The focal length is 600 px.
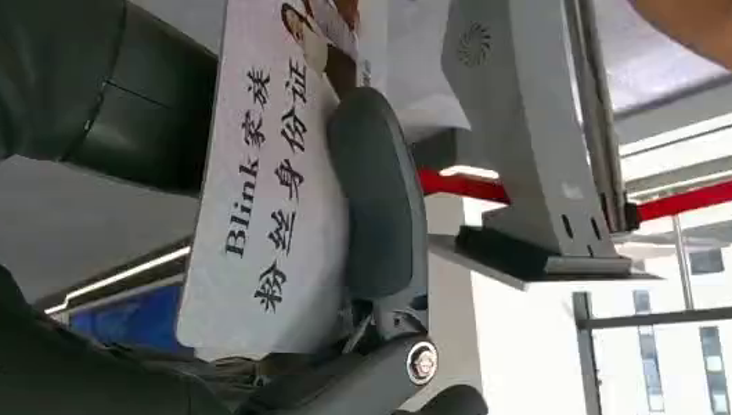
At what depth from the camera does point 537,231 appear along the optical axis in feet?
3.713

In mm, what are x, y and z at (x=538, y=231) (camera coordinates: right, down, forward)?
(330, 47, 1132)

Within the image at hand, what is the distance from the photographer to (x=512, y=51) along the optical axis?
122.5 centimetres

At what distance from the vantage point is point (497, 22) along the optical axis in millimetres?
1266

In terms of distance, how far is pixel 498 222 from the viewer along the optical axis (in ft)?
3.973

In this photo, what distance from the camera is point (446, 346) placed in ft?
10.231

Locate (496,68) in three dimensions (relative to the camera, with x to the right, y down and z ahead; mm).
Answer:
(272, -288, 1259)

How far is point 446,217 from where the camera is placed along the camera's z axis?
3337 mm

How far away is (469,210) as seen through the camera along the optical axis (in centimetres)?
328.7

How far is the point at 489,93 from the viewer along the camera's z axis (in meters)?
1.267

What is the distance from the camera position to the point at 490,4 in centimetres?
128.6
